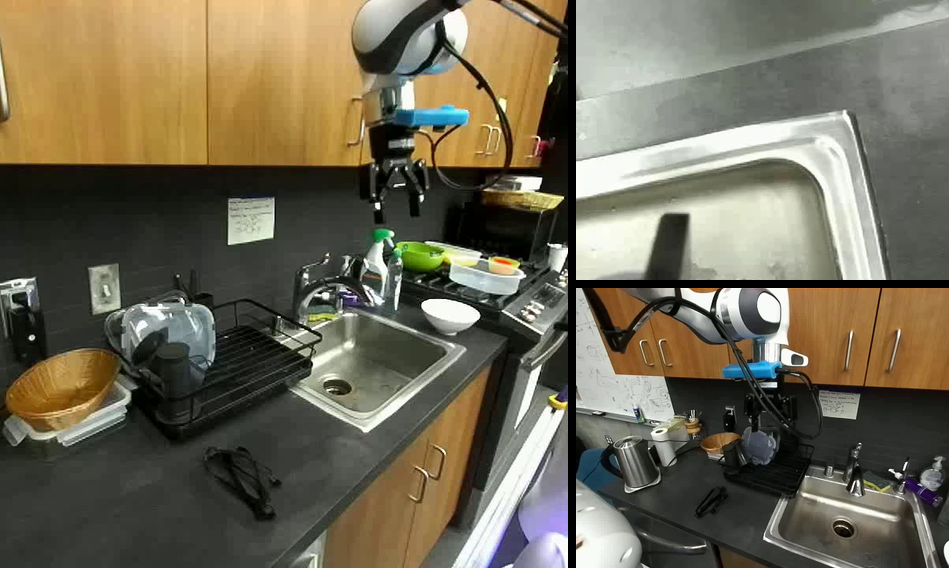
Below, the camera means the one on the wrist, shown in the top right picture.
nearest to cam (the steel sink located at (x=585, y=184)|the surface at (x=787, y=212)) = steel sink located at (x=585, y=184)
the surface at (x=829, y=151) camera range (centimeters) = 58
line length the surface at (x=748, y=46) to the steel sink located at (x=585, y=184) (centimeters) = 92
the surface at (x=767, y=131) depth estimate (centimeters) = 59
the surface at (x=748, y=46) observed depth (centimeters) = 147
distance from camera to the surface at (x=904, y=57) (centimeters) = 58
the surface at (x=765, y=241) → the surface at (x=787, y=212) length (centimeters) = 4
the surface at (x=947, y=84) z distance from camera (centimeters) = 58
